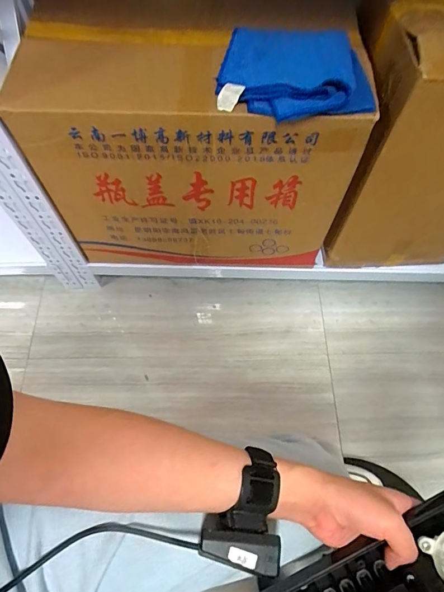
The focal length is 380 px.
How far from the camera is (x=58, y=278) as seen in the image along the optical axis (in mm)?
1061

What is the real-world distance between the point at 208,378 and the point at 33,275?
586 millimetres

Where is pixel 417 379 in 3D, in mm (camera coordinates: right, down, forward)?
(521, 222, 999)

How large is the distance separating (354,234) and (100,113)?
576mm

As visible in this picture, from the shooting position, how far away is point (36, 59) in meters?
0.608

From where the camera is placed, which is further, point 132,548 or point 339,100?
point 339,100

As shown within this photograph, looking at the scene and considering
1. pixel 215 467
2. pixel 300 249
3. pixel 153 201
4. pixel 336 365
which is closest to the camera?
pixel 215 467

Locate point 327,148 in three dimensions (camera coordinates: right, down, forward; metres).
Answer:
(0.173, -0.242, 0.618)

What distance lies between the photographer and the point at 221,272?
1.014m

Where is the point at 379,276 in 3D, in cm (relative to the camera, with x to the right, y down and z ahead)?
(42.3, -5.2, 101.0)

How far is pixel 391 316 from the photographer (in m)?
1.084

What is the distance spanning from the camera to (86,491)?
0.288m

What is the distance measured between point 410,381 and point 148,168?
2.763ft

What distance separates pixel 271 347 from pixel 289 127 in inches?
24.15

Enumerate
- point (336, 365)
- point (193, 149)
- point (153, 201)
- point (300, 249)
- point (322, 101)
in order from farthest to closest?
point (336, 365) > point (300, 249) > point (153, 201) > point (193, 149) > point (322, 101)

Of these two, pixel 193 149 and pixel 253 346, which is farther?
pixel 253 346

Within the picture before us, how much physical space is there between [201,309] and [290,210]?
1.397ft

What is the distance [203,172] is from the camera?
0.667 meters

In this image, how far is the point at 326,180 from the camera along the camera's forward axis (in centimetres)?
69.0

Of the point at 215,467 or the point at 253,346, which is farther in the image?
the point at 253,346

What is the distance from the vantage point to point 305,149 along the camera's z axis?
61.1 cm

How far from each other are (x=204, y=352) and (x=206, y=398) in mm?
120

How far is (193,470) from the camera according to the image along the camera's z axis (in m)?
0.312
